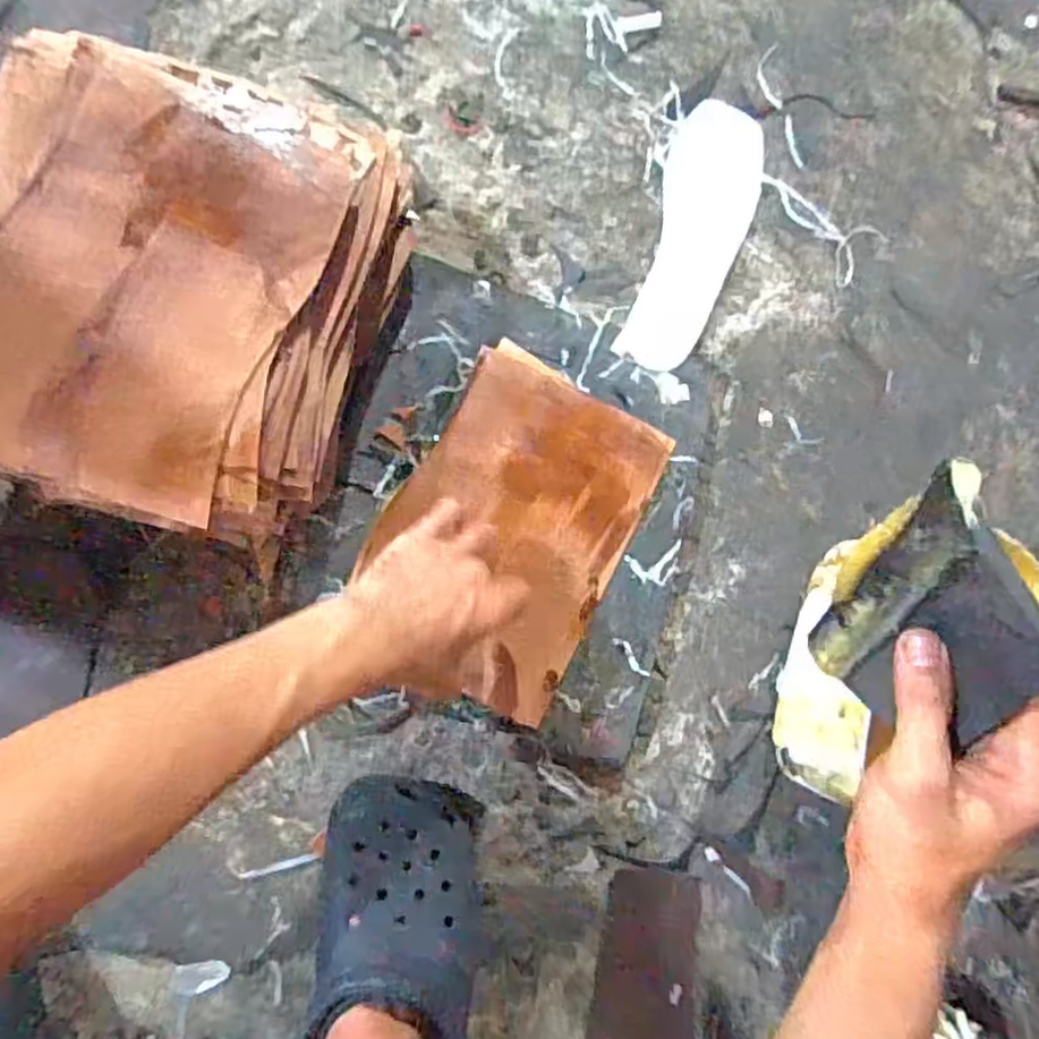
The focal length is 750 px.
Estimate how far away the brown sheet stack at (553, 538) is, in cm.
56.0
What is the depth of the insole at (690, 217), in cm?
62.4
